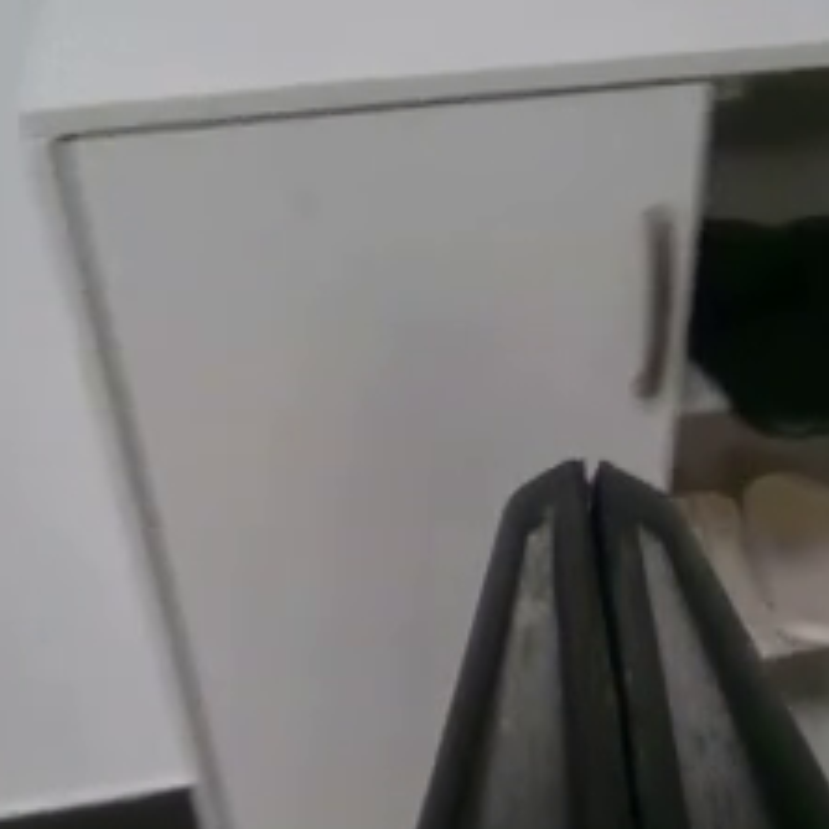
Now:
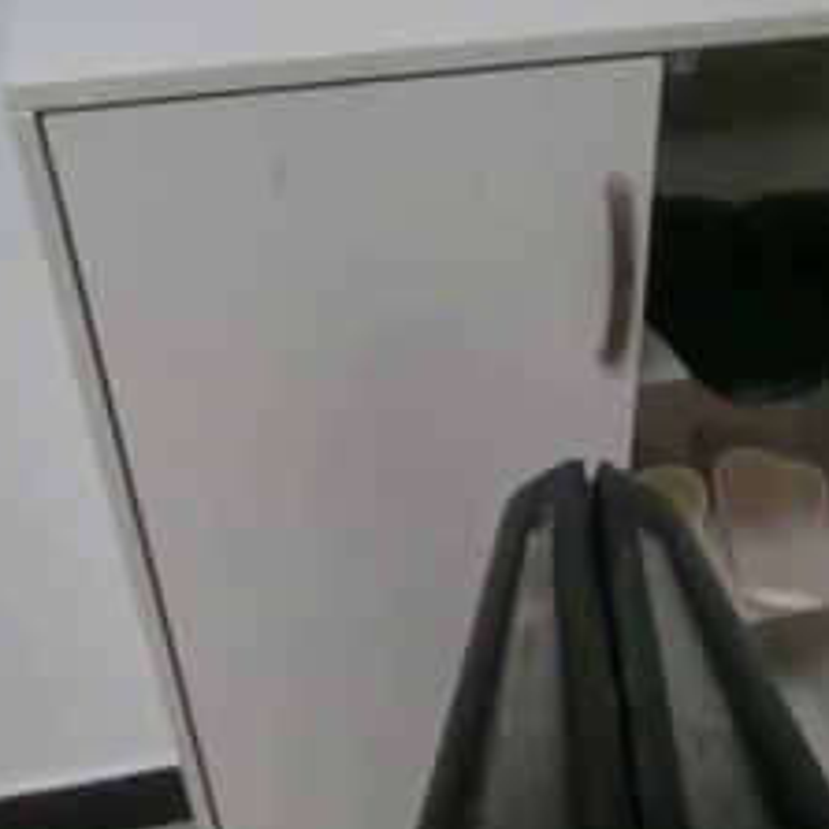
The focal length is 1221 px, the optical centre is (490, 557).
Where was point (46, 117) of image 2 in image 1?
[67, 142]
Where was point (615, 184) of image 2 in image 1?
[656, 214]
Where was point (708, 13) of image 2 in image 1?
[756, 38]
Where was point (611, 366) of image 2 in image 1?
[648, 399]
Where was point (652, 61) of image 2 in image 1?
[698, 87]
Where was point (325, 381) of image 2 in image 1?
[352, 411]
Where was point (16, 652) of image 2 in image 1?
[34, 670]
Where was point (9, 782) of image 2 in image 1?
[24, 799]
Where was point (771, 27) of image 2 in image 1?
[823, 52]
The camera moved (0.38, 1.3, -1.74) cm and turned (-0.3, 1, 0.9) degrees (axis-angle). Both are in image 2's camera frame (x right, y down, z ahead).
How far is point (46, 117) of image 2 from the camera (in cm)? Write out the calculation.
In image 1: (67, 142)
Lens distortion: small
Without the rotation = (67, 142) rotated by (0.3, -1, -0.9) degrees = (36, 139)
Shift in y = 139 - 117 = 22 px
Pixels from centre = 139 - 557 = -418 px
Depth = (focal length · move down - pixels from centre · move ahead) / shift = (1221 · 1.3 - (-418) · (-1.74)) / 22 = (1587.3 - 727.32) / 22 = 859.98 / 22 = 39.1 cm
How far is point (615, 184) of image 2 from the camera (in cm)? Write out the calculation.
In image 1: (656, 214)
Lens distortion: small
Without the rotation = (656, 214) rotated by (0.3, -1, -0.9) degrees = (629, 205)
Shift in y = 205 - 184 = 21 px
Pixels from centre = 205 - 557 = -352 px
Depth = (focal length · move down - pixels from centre · move ahead) / shift = (1221 · 1.3 - (-352) · (-1.74)) / 21 = (1587.3 - 612.48) / 21 = 974.82 / 21 = 46.4 cm
